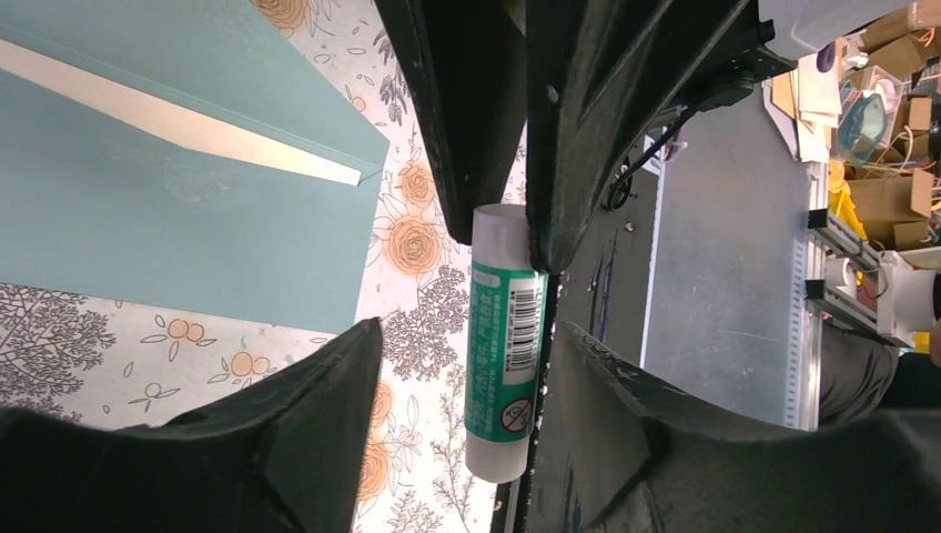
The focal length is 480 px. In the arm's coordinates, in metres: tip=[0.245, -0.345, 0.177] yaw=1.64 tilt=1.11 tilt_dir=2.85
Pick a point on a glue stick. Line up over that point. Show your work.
Glue stick: pixel (507, 285)
Where the gripper would land: (465, 331)
Gap right in the image ≈ -0.014 m (measured parallel to the ground, though from here the point appears right of the landing spot)
Gap up in the image ≈ 0.011 m
Image right, in the arm's axes = (cos(yaw), sin(yaw)) = (cos(1.64), sin(1.64)) = (-0.069, 0.998)
Image up, in the arm's axes = (-sin(yaw), cos(yaw)) = (-0.998, -0.069)
Move = gap right · image right + gap up · image up = -0.014 · (-0.069, 0.998) + 0.011 · (-0.998, -0.069) = (-0.010, -0.015) m
Goal = tip + move = (0.245, -0.345) + (-0.010, -0.015) = (0.235, -0.360) m
Length of the move = √((-0.010)² + (-0.015)²) = 0.018 m
Lined up before the move (within 0.02 m)? 0.018 < 0.02, so yes
